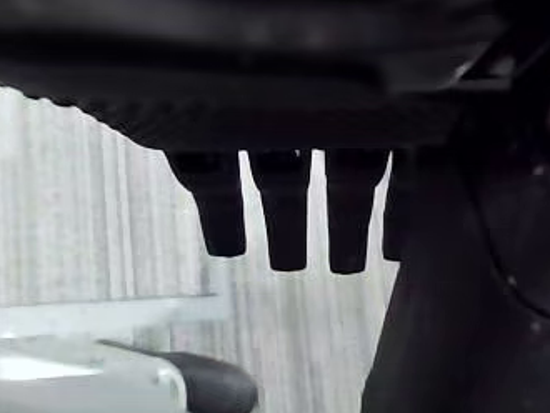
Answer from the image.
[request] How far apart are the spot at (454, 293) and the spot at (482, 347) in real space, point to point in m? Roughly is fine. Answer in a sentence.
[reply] The real-world distance between the spot at (454, 293) and the spot at (482, 347) is approximately 0.01 m.
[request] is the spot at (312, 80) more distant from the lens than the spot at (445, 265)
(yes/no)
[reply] no
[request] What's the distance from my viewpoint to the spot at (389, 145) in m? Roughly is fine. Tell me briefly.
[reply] The spot at (389, 145) is at a depth of 0.08 m.
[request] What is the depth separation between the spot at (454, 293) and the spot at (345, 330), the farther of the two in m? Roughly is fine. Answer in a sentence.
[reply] Along the optical axis, the spot at (345, 330) lies beyond the spot at (454, 293) by 0.50 m.
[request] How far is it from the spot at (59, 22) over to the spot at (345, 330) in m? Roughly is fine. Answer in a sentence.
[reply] From the spot at (59, 22) to the spot at (345, 330) it is 0.56 m.
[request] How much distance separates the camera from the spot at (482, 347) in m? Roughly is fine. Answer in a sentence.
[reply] Along the camera's viewing axis, the spot at (482, 347) is 0.08 m out.
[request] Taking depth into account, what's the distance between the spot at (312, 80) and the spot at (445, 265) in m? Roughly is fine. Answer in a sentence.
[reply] From the spot at (312, 80) to the spot at (445, 265) it is 0.04 m.
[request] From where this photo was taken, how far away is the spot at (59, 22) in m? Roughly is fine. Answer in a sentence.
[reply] The distance between the lens and the spot at (59, 22) is 0.06 m.
